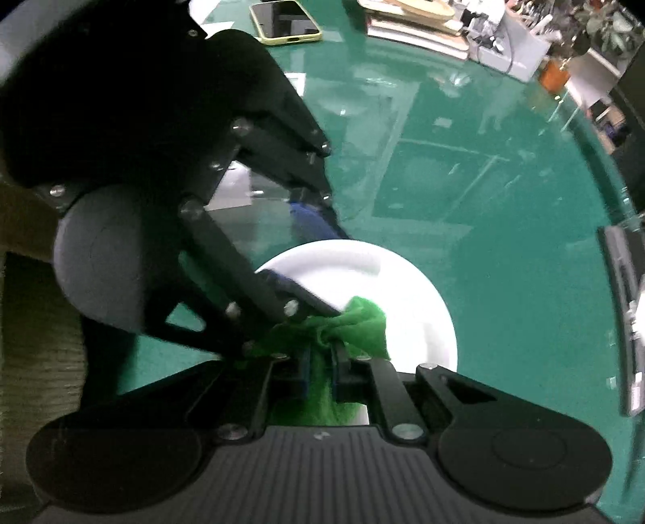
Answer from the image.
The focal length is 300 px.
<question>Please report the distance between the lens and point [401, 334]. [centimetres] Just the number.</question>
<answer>15.0</answer>
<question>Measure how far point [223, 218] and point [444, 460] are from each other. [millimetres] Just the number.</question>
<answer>191</answer>
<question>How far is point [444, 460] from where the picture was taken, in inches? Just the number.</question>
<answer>1.7</answer>
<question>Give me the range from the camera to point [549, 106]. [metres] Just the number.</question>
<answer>0.287</answer>
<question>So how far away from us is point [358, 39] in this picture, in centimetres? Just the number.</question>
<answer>29.0</answer>
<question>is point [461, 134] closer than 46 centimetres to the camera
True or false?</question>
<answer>true</answer>
